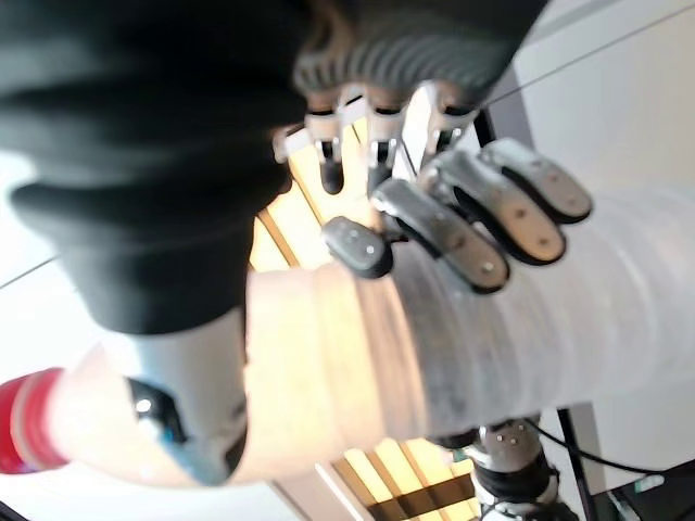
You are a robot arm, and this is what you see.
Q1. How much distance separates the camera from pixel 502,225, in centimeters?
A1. approx. 11.7 centimeters

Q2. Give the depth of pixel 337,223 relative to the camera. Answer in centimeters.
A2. approx. 13.1 centimeters

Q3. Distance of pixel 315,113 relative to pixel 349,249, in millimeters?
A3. approx. 65 millimeters

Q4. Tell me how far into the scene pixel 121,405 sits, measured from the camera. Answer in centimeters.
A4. approx. 13.3 centimeters

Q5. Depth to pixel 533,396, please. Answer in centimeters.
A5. approx. 12.5 centimeters

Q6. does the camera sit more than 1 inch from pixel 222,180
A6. yep

